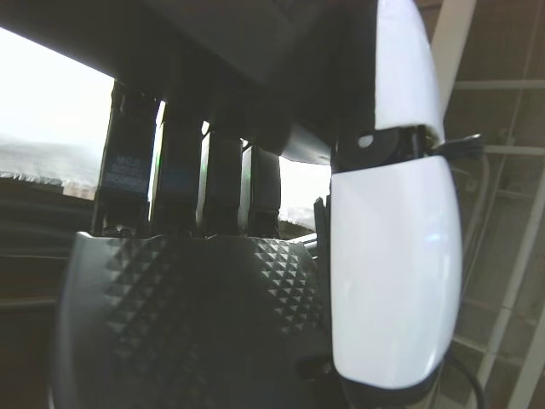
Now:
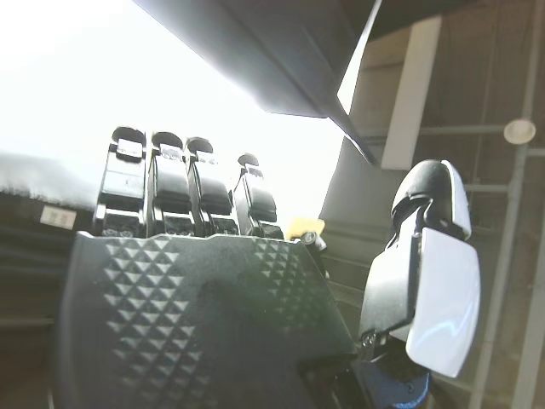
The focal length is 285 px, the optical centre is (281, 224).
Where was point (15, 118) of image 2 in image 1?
[37, 105]
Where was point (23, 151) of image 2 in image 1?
[49, 140]
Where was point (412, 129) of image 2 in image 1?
[445, 83]
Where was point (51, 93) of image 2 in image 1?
[71, 75]
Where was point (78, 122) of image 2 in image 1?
[101, 104]
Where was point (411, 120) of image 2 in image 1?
[445, 73]
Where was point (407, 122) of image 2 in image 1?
[440, 75]
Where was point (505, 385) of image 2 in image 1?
[518, 348]
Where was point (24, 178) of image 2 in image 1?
[52, 167]
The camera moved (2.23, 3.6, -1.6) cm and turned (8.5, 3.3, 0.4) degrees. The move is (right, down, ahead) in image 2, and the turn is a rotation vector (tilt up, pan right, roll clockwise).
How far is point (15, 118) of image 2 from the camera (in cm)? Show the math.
In image 1: (37, 105)
Lens distortion: too large to triangulate
Depth by eye ≈ 27.9 cm
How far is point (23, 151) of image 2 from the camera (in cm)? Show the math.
In image 1: (49, 140)
Lens distortion: too large to triangulate
Depth by eye ≈ 29.5 cm
